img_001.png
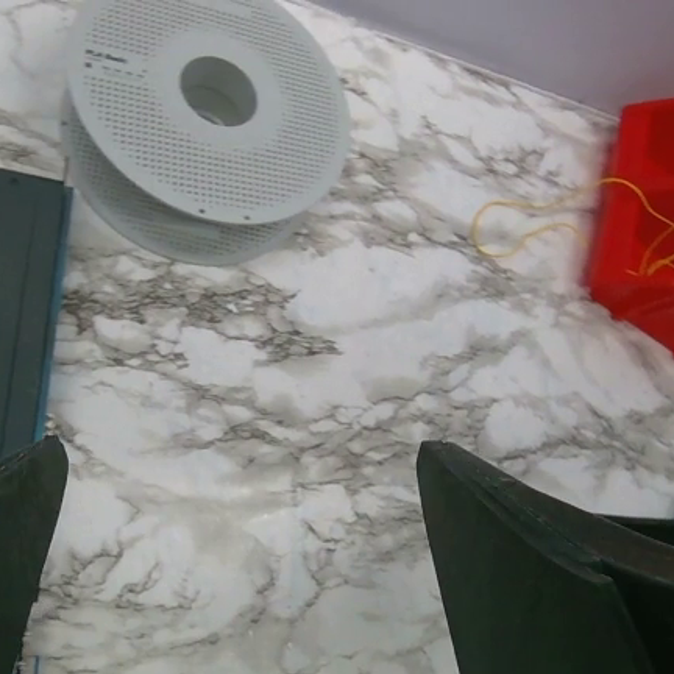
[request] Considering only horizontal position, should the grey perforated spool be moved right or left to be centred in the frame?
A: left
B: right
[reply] B
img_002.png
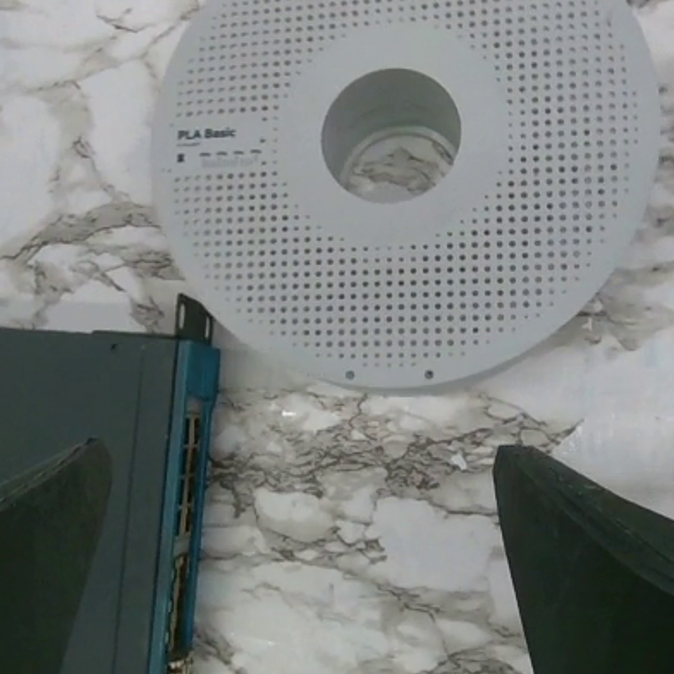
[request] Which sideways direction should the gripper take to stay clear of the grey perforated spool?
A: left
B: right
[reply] A
